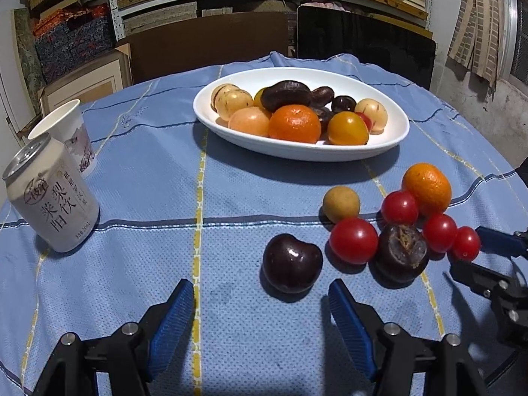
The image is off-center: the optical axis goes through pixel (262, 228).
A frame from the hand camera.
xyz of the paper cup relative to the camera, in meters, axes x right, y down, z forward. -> (-0.196, -0.094, 0.172)
